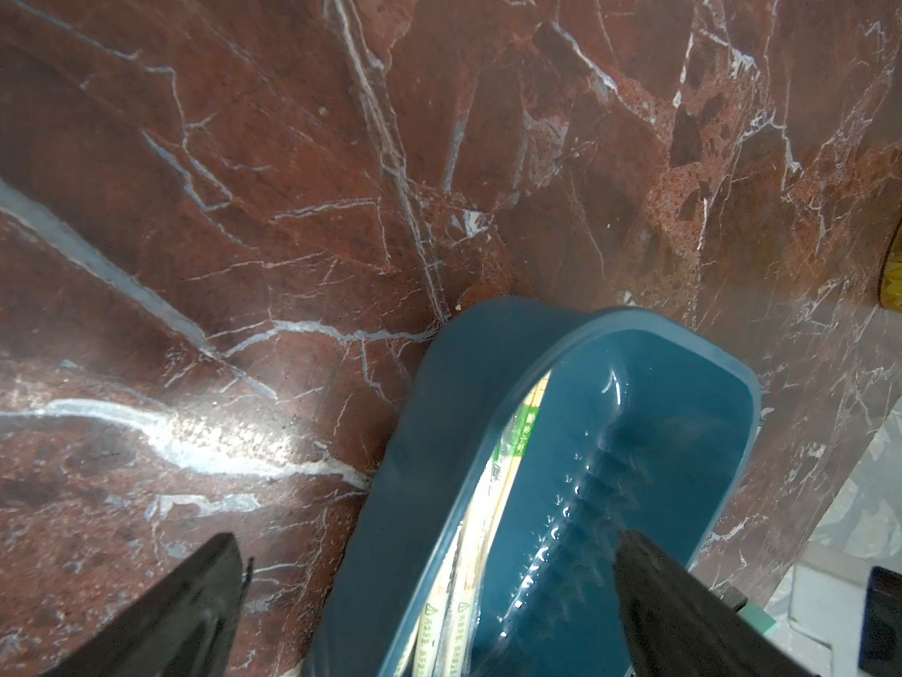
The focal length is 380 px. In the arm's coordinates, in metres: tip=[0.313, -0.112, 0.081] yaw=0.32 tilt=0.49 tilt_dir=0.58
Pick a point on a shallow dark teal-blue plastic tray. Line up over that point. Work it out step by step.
Shallow dark teal-blue plastic tray: at (648, 421)
Spot straight below the gripper: (346, 414)
Offset right in the image ≈ 0.163 m
Offset up in the image ≈ -0.036 m
Image right, in the arm's axes = (cos(yaw), sin(yaw)) = (cos(0.32), sin(0.32)) = (0.949, 0.315)
Image up, in the arm's axes = (-sin(yaw), cos(yaw)) = (-0.315, 0.949)
Move = offset right × image right + offset up × image up = 0.163 × (0.949, 0.315) + (-0.036) × (-0.315, 0.949) = (0.166, 0.017) m
Goal = tip + move = (0.313, -0.112) + (0.166, 0.017) = (0.479, -0.095) m
Length of the move = √(0.166² + 0.017²) = 0.167 m
Lined up to begin with (within 0.02 m)? 0.167 ≥ 0.02, so no
